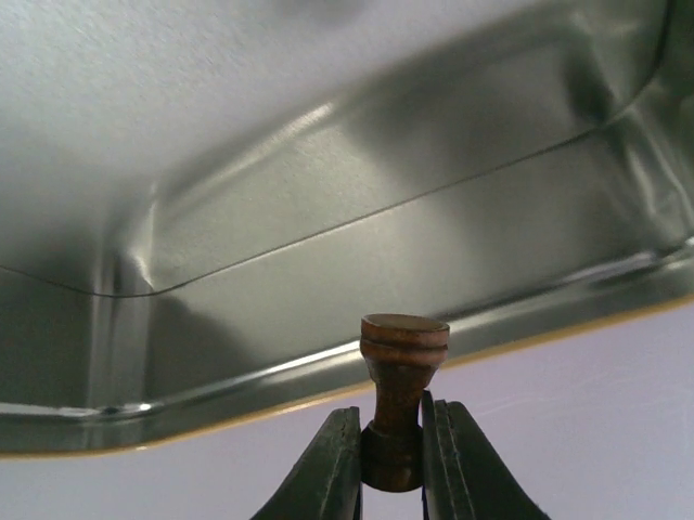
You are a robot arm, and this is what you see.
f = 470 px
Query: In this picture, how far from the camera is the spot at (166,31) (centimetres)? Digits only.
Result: 8.8
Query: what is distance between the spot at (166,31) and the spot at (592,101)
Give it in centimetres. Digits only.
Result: 10.4
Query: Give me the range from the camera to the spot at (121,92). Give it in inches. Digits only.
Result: 3.9
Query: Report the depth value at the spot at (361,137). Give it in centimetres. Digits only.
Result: 12.2
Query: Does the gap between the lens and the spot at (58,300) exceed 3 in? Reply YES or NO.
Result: YES
